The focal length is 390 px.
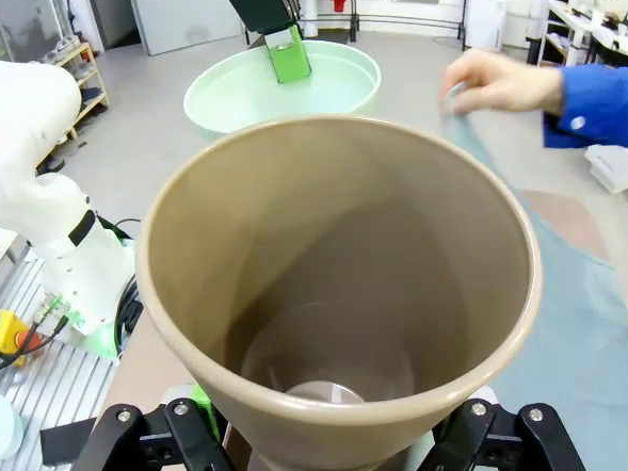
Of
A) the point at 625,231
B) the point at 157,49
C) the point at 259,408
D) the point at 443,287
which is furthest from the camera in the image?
the point at 157,49

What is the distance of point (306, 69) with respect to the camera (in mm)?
253

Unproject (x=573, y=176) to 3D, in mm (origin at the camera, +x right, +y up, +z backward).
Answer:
(1462, 341, -1835)

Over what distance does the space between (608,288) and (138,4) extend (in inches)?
162.39

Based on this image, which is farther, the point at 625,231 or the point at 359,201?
the point at 625,231

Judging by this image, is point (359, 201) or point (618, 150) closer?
point (359, 201)

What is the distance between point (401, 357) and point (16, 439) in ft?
2.045

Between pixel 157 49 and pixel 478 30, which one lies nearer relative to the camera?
pixel 478 30

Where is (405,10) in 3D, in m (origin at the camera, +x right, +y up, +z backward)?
(0.836, 2.095, -3.106)

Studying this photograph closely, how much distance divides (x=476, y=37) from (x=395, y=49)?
778 millimetres

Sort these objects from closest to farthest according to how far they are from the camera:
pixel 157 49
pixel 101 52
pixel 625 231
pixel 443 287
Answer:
pixel 443 287, pixel 625 231, pixel 157 49, pixel 101 52

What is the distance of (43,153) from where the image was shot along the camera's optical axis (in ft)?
1.342

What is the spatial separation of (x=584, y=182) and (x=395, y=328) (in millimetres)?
2258

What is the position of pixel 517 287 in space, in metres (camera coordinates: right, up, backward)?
(0.044, -0.011, -0.075)

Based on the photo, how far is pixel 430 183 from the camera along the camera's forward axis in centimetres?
10.2

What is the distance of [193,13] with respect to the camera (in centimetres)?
325.0

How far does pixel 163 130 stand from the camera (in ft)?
7.897

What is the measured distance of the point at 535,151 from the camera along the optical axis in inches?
78.24

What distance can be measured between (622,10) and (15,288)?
3689 mm

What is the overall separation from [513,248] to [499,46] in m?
3.721

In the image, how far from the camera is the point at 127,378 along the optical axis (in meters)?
0.373

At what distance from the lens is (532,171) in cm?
187.3

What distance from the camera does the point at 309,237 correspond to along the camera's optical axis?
127 millimetres
